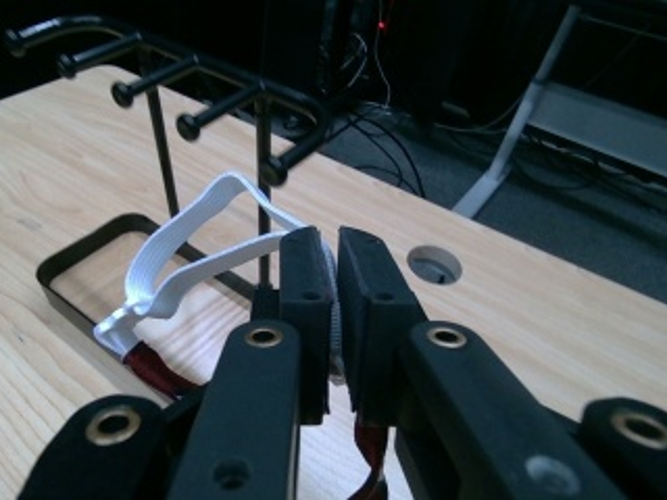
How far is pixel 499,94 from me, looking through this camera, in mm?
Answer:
1815
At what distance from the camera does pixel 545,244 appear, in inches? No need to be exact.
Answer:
58
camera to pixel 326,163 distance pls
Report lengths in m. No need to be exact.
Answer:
0.52
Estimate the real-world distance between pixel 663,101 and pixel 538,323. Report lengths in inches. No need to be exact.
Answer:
60
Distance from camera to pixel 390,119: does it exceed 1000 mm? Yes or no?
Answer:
Yes.
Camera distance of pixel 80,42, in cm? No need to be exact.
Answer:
117
